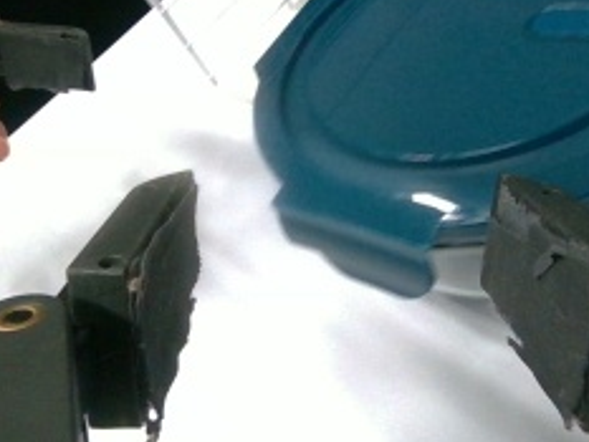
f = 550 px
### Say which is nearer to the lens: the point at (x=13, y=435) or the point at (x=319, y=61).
the point at (x=13, y=435)

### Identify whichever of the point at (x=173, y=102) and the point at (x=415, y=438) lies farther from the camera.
the point at (x=173, y=102)

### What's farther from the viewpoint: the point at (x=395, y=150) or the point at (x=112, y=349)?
the point at (x=395, y=150)

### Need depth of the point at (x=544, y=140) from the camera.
approximately 0.139 meters

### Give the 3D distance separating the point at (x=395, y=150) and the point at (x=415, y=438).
approximately 0.095 meters

